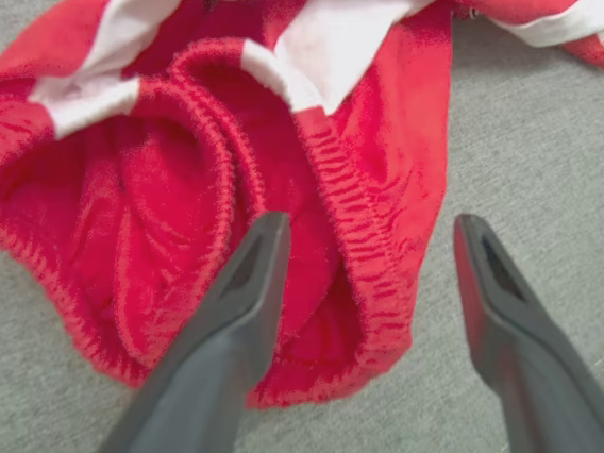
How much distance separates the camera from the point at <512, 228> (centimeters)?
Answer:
The point at <512, 228> sits about 18.7 centimeters away.
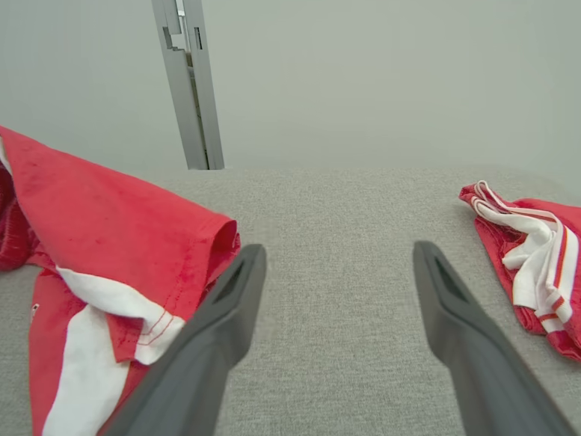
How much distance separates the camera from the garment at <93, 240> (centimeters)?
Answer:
The garment at <93, 240> sits about 22.9 centimeters away.
